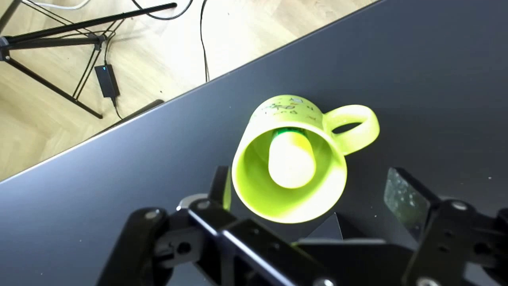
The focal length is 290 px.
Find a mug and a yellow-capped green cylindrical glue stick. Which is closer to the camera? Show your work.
Mug: pixel (286, 205), depth ~ 24.1 cm
Yellow-capped green cylindrical glue stick: pixel (291, 161), depth ~ 18.9 cm
Depths: 18.9 < 24.1
Closer to the camera: yellow-capped green cylindrical glue stick
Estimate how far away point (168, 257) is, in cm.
10.8
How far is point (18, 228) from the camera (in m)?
0.398
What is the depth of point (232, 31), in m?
1.007
